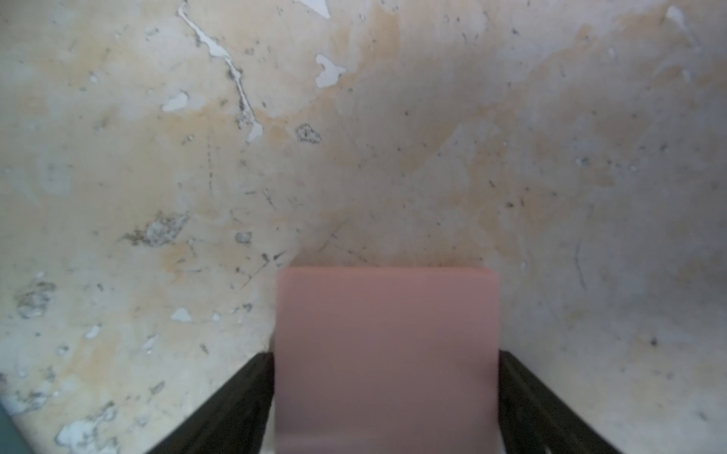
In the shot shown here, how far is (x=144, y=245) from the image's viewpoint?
3.72 inches

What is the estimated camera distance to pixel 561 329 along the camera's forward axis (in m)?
0.096

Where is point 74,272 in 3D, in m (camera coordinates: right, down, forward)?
(-0.112, 0.018, 0.094)

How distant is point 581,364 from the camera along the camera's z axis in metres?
0.096

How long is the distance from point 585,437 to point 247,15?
15.7 cm

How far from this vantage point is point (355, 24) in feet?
0.311

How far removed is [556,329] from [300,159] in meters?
0.113

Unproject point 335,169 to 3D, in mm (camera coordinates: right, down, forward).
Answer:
(-14, -18, 95)

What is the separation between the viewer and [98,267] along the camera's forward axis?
9.4cm

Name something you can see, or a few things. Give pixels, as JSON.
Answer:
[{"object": "pink note", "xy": [387, 311]}]

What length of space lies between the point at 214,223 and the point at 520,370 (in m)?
0.116

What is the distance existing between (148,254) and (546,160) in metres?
0.153

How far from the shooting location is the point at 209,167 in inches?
3.72

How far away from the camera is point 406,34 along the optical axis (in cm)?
9.5

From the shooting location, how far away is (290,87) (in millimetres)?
95
